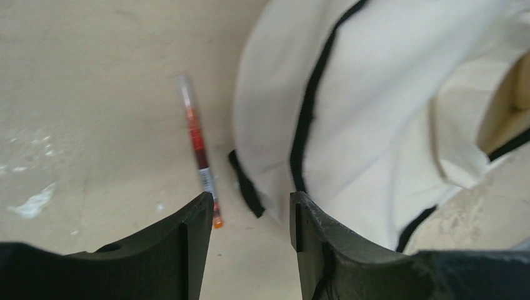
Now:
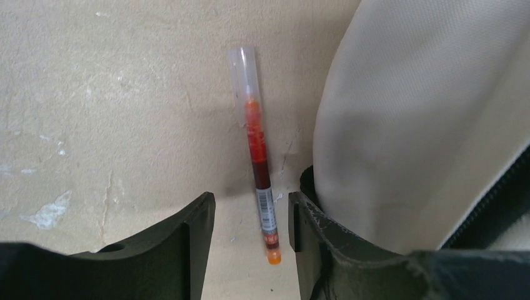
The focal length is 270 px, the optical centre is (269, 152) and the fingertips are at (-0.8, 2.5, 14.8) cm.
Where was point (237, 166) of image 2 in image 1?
[179, 152]
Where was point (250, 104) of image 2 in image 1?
[189, 110]
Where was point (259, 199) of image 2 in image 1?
[200, 176]
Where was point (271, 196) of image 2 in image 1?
[211, 173]
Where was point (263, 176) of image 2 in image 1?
[203, 159]
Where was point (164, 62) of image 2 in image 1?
[128, 86]
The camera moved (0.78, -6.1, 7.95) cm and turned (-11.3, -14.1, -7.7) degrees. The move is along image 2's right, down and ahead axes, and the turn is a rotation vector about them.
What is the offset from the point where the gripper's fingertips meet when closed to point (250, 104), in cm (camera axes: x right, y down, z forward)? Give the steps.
Same point in image 1: (189, 110)
Lens distortion: small
With the camera's turn undone = (189, 110) rotated by (11.3, 14.1, 7.7) degrees = (265, 49)
Disparity in y = 49 - 104 = -55 px
Pixels from centre = 49 - 152 = -103 px
Depth = (focal length * move down - pixels from centre * move ahead) / disparity = (270 * (-6.1) - (-103) * 7.95) / (-55) = (-1647 - (-818.85)) / (-55) = -828.15 / (-55) = 15.1 cm
Right of the camera = (x - centre x) * depth / focal length = (250 - 269) * 15.1 / 270 = -1.1 cm
Down from the camera = (y - centre y) * depth / focal length = (104 - 152) * 15.1 / 270 = -2.7 cm
Offset = (right, down, depth) - fingertips = (-1.1, -2.7, 15.1) - (-0.8, 2.5, 14.8) = (-0.3, -5.2, 0.3) cm
Between the fingers? no
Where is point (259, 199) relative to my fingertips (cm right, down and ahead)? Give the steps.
Same point in image 1: (200, 176)
Lens distortion: small
With the camera's turn undone = (200, 176) rotated by (11.3, 14.1, 7.7) degrees = (269, 118)
Disparity in y = 118 - 199 = -81 px
Pixels from centre = 118 - 152 = -34 px
Depth = (focal length * move down - pixels from centre * move ahead) / disparity = (270 * (-6.1) - (-34) * 7.95) / (-81) = (-1647 - (-270.3)) / (-81) = -1376.7 / (-81) = 17.0 cm
Right of the camera = (x - centre x) * depth / focal length = (259 - 269) * 17.0 / 270 = -0.6 cm
Down from the camera = (y - centre y) * depth / focal length = (199 - 152) * 17.0 / 270 = 3.0 cm
Offset = (right, down, depth) - fingertips = (-0.6, 3.0, 17.0) - (-0.8, 2.5, 14.8) = (0.2, 0.5, 2.2) cm
Between the fingers? no
